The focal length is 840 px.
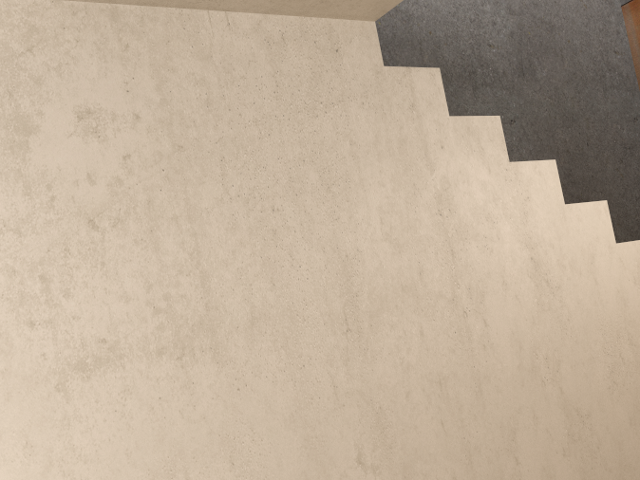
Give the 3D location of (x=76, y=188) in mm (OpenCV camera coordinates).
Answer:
(-649, -136, 2293)

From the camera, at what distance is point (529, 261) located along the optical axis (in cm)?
309

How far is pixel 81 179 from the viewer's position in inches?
90.7

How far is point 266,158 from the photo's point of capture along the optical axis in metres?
2.61

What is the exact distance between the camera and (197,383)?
2.35 meters

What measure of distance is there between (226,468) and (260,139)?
988mm

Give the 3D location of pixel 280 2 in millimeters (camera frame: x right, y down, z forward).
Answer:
(-120, -732, 2652)

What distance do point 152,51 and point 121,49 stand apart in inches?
3.7

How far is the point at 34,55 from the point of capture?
91.0 inches

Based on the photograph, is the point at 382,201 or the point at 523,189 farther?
the point at 523,189

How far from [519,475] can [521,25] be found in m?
2.61

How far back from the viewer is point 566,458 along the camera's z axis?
299 centimetres

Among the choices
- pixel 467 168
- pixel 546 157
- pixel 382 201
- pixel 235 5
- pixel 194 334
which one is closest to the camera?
pixel 194 334

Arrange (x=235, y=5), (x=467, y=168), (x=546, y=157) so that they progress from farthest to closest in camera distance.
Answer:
1. (x=546, y=157)
2. (x=467, y=168)
3. (x=235, y=5)

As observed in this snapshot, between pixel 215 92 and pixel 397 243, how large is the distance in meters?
0.76

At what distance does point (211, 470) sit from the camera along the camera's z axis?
2.31 metres

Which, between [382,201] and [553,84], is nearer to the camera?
[382,201]

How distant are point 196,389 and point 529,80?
9.44 ft

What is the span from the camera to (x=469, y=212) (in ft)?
9.82

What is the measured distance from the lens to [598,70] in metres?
4.79

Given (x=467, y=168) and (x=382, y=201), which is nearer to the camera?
(x=382, y=201)

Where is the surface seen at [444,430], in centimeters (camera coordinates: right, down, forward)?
(41, 63, 274)

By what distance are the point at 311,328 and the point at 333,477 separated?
45cm
